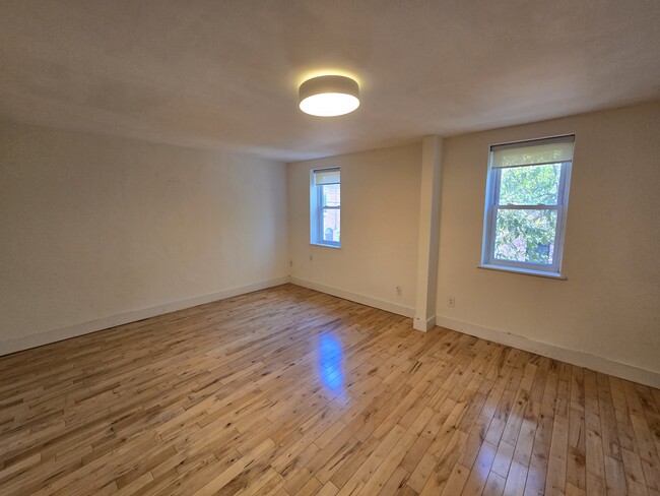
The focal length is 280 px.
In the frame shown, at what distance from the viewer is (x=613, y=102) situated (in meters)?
2.13

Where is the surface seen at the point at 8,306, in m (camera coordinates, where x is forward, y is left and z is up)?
(2.80, 3.19, -0.58)

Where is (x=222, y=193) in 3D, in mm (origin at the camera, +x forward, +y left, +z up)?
(4301, 1630, 827)

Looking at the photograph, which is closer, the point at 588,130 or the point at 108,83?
the point at 108,83

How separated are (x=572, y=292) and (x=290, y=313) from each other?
310cm

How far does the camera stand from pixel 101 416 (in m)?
2.02

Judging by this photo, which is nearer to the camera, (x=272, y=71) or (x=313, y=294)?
(x=272, y=71)

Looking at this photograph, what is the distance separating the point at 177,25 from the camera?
124cm

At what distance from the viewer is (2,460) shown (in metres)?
1.67

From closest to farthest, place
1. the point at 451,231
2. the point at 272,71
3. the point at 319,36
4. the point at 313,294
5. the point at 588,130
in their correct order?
the point at 319,36
the point at 272,71
the point at 588,130
the point at 451,231
the point at 313,294

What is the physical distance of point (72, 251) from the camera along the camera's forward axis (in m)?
3.11

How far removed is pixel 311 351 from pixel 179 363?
126 cm

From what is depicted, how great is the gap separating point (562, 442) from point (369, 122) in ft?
9.04

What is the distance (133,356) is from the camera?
9.22ft

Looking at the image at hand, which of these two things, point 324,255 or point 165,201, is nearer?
point 165,201

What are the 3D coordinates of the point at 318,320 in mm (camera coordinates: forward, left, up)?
(3670, 152, -943)

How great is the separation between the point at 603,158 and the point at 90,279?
5.23m

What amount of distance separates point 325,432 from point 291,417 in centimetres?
28

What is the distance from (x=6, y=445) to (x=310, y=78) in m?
2.97

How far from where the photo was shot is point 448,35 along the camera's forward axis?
130 cm

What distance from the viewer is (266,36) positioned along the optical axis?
51.4 inches

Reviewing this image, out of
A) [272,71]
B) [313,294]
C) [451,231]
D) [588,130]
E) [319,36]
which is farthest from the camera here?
[313,294]

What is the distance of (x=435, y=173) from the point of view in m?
3.18
